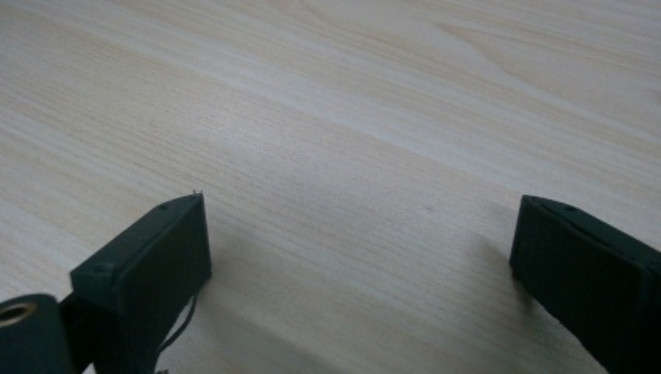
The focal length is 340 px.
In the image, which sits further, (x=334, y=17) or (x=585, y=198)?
(x=334, y=17)

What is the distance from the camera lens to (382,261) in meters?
0.103

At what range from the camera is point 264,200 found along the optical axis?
4.41 inches

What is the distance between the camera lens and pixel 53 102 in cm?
13.1

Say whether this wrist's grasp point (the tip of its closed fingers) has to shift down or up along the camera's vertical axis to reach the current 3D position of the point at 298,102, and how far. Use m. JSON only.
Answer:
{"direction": "up", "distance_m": 0.042}

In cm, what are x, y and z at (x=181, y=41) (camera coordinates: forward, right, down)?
(14.8, -6.5, -6.5)

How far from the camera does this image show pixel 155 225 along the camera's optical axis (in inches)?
2.68

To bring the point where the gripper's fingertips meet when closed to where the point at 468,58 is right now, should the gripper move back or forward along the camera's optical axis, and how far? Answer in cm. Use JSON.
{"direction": "forward", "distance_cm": 3.3}

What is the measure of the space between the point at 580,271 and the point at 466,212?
43 mm

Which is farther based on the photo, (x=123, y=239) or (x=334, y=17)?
(x=334, y=17)

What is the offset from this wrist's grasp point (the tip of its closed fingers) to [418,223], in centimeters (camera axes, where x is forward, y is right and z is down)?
(-0.3, 2.0, 0.3)

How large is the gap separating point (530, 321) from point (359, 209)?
5.9 cm

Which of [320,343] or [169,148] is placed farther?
[169,148]

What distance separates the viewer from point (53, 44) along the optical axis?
0.146 m

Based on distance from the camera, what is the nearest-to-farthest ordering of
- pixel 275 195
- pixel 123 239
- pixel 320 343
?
pixel 123 239, pixel 320 343, pixel 275 195

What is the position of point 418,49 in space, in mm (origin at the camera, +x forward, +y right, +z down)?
(147, 39, -61)

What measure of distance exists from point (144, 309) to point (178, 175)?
2.53 inches

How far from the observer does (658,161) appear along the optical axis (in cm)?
12.2

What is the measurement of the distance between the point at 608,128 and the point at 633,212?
3.6 centimetres

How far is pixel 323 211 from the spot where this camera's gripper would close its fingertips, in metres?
0.011

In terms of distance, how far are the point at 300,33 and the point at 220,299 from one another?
0.116 meters

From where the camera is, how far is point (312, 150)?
12.2 centimetres

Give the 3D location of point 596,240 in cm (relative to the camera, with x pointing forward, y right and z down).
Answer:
(6.7, 5.3, 1.0)

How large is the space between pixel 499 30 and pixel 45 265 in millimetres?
197

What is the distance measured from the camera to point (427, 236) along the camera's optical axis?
107 millimetres

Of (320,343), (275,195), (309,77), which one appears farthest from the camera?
(309,77)

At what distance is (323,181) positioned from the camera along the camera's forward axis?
4.56 inches
